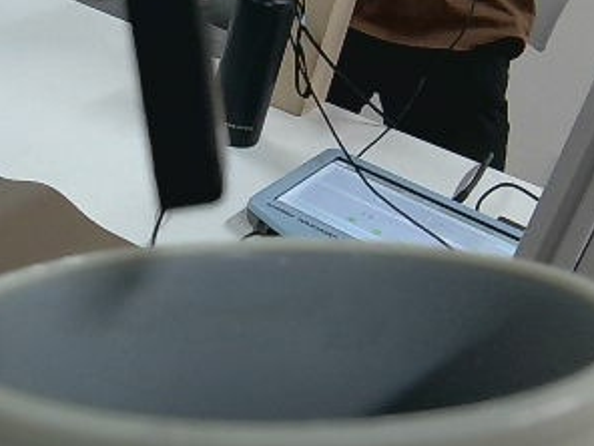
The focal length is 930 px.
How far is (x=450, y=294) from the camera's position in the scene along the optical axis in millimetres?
153

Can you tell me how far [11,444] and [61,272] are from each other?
0.04m

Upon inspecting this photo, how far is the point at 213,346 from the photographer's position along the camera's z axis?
150 mm

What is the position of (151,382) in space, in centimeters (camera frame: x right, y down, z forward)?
(-2.3, 2.5, 14.6)

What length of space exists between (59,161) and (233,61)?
24.9 centimetres

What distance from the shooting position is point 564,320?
14.6cm

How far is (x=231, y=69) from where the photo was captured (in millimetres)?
1079

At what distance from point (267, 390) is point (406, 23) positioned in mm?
1417

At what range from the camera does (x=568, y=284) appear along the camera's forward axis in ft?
0.51

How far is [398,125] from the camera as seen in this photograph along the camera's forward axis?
1.55 metres

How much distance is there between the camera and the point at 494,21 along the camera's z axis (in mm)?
1526

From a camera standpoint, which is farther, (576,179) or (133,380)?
(576,179)

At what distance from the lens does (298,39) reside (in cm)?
113.7

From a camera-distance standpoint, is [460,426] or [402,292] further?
[402,292]

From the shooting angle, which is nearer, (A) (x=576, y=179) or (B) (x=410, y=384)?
(B) (x=410, y=384)

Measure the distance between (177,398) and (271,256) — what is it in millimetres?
28

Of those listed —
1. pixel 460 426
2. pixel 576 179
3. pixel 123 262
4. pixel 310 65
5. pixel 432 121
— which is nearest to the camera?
pixel 460 426

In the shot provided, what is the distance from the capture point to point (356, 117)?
1292mm

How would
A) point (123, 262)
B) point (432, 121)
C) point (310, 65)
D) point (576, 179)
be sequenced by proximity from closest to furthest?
1. point (123, 262)
2. point (576, 179)
3. point (310, 65)
4. point (432, 121)

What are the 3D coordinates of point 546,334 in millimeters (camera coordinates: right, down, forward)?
(37, 17, 145)

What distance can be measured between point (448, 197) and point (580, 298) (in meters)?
0.98

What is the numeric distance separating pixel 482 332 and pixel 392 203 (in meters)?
0.86

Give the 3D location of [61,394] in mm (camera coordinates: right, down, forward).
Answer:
(-35, 26, 138)
